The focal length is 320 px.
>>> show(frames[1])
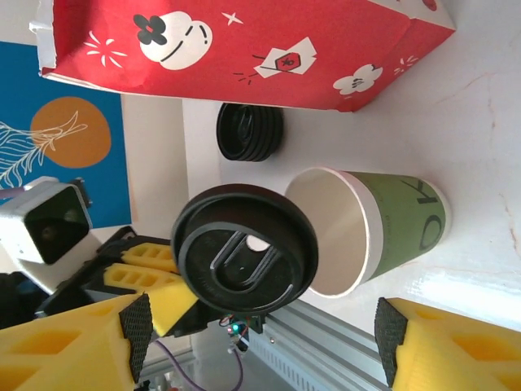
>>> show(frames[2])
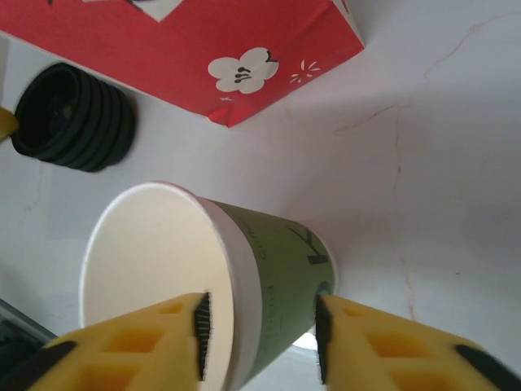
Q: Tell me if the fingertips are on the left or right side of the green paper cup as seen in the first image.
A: left
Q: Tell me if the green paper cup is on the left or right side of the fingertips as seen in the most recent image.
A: left
